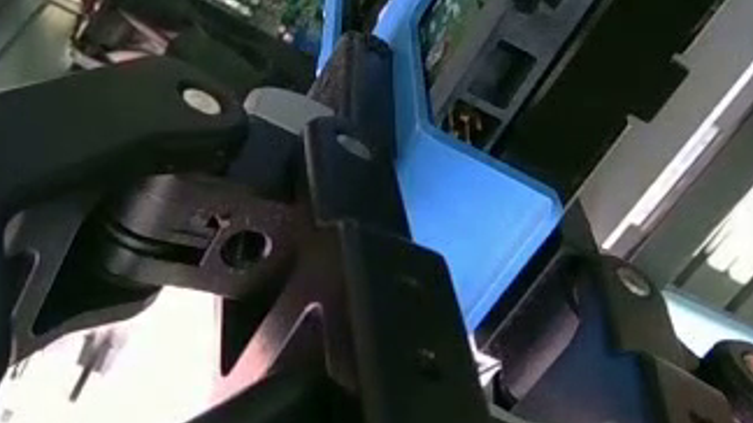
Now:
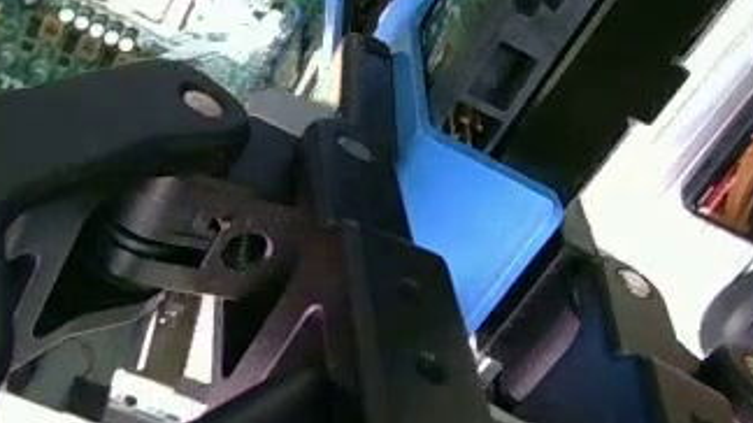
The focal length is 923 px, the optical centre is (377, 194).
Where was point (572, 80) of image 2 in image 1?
moved
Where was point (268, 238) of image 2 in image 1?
moved
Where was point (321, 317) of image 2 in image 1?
on the gripper
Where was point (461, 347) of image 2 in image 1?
on the gripper
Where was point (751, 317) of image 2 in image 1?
out of view
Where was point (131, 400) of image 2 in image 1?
hidden
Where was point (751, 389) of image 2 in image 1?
on the gripper
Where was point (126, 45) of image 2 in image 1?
out of view
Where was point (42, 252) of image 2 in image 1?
on the gripper
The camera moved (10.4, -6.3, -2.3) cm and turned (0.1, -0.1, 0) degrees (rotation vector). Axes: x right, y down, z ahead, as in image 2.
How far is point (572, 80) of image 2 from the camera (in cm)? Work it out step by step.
In image 1: it moved, so can't triangulate
Depth by eye: about 13.2 cm
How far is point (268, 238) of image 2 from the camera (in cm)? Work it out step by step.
In image 1: it moved, so can't triangulate
Depth by eye: about 11.1 cm
